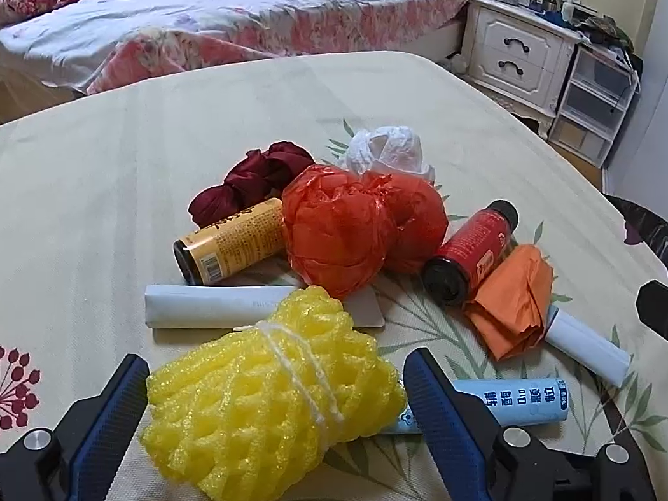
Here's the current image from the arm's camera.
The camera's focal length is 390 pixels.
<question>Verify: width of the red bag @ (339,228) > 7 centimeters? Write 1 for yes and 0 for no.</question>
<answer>0</answer>
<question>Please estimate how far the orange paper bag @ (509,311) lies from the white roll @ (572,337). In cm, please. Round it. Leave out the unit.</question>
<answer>4</answer>
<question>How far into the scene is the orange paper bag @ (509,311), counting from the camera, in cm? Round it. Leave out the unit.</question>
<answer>13</answer>
